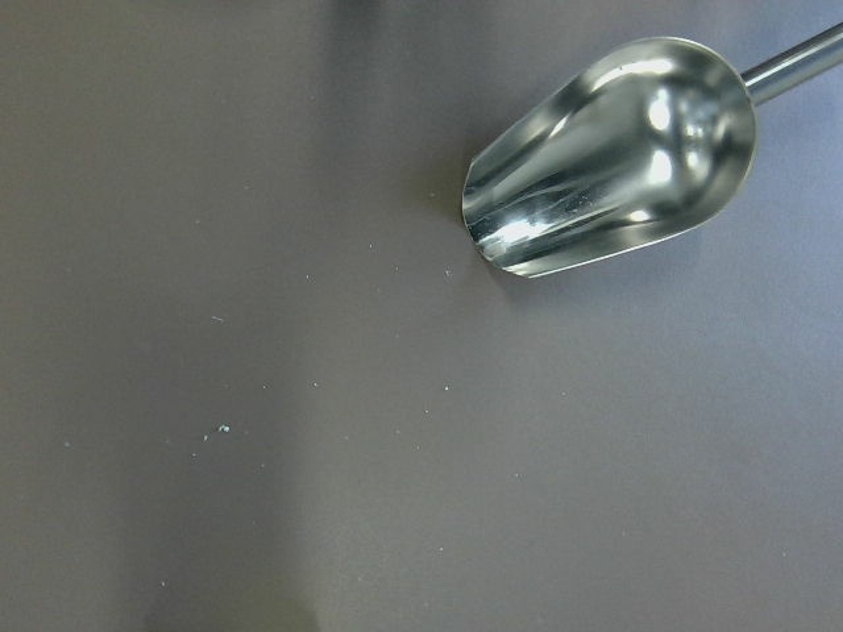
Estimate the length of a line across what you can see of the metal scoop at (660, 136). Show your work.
Real size ≈ 9.6 cm
Endpoints: (607, 54), (711, 216)
Apparent size = √((711 - 607)² + (216 - 54)²) = 193 px
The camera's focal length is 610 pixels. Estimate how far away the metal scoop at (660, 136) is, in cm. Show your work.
Depth = focal length × real size / apparent size = 610 × 9.6 / 193 = 30.3 cm
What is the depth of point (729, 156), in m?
0.304
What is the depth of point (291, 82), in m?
0.319
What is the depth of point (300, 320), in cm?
31.9
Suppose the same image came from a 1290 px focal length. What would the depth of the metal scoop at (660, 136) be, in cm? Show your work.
Depth = focal length × real size / apparent size = 1290 × 9.6 / 193 = 64.2 cm
